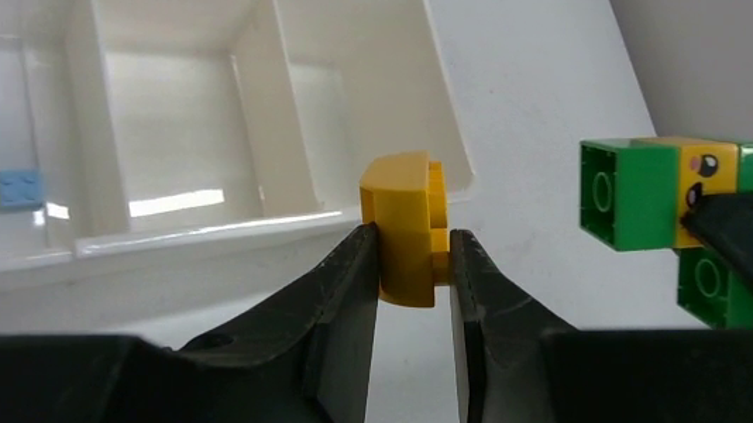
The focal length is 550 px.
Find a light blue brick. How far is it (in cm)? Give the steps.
Position in the image: (19, 188)
Edges: (19, 169), (19, 210)
Size in pixels = 210 - 169 = 41 px
True size ≈ 1.9 cm
Distance from the camera = focal length × true size / size in pixels = 550 × 1.9 / 41 = 25.5 cm
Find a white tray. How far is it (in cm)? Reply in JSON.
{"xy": [439, 103], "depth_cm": 32.8}
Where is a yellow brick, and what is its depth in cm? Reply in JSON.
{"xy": [401, 222], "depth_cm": 14.3}
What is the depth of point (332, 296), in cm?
9.4
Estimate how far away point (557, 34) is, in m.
0.603
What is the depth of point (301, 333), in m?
0.077
